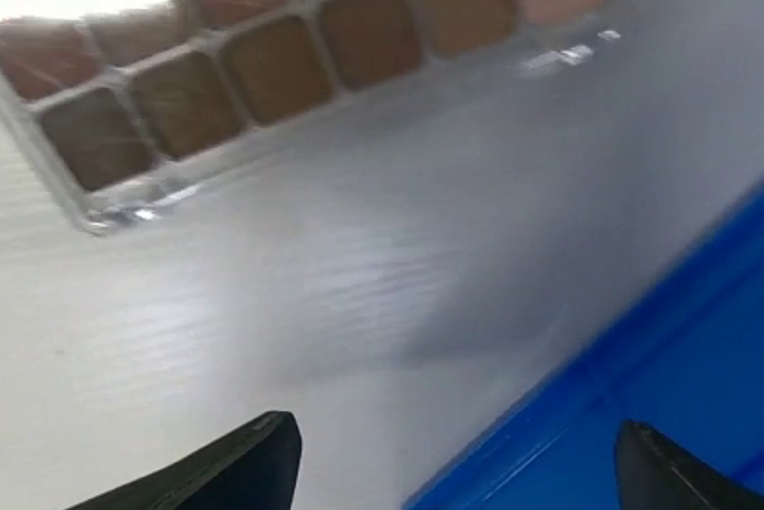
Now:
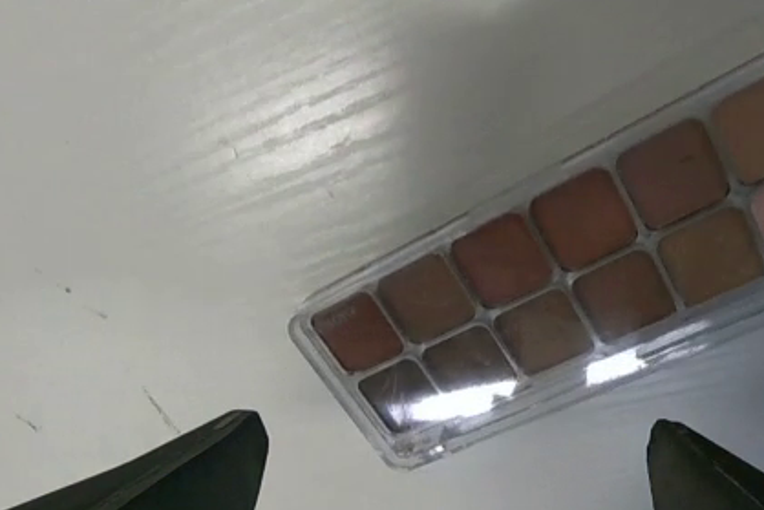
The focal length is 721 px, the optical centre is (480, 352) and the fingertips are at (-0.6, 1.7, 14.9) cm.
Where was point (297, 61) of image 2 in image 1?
out of view
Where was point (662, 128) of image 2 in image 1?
out of view
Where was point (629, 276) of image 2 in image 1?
[378, 11]
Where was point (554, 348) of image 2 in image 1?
[289, 92]
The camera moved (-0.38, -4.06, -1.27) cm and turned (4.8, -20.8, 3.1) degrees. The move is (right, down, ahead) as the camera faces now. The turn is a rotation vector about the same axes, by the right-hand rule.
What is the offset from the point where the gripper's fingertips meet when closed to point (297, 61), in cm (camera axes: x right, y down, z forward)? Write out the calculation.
Same point in image 1: out of view, so can't triangulate
Depth ≈ 15.4 cm
Right of the camera = (x - centre x) × depth / focal length = (297 - 480) × 15.4 / 721 = -3.9 cm
Down from the camera = (y - centre y) × depth / focal length = (61 - 352) × 15.4 / 721 = -6.2 cm
Offset = (right, down, depth) - fingertips = (-3.9, -6.2, 15.4) - (-0.6, 1.7, 14.9) = (-3.3, -7.9, 0.5) cm
Between the fingers? no
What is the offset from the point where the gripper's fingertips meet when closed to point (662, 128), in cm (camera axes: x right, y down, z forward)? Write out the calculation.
Same point in image 1: out of view, so can't triangulate
Depth ≈ 14.7 cm
Right of the camera = (x - centre x) × depth / focal length = (662 - 480) × 14.7 / 721 = 3.7 cm
Down from the camera = (y - centre y) × depth / focal length = (128 - 352) × 14.7 / 721 = -4.6 cm
Offset = (right, down, depth) - fingertips = (3.7, -4.6, 14.7) - (-0.6, 1.7, 14.9) = (4.3, -6.3, -0.2) cm
Between the fingers? no
